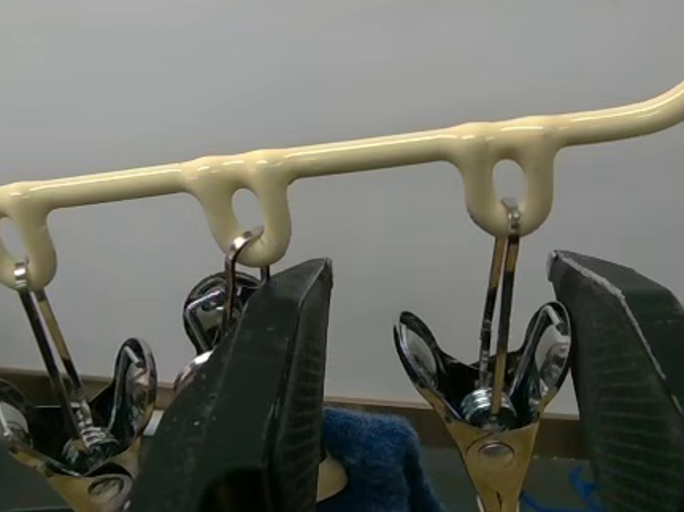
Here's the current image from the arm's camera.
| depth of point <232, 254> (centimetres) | 12.1 |
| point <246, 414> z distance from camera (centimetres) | 6.5 |
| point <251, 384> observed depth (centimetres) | 6.9 |
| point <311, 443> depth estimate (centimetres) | 7.7 |
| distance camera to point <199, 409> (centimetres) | 6.8 |
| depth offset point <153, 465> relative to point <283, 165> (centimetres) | -5.1 |
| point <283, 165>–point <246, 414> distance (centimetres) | 6.1 |
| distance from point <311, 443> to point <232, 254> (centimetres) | 5.2 |
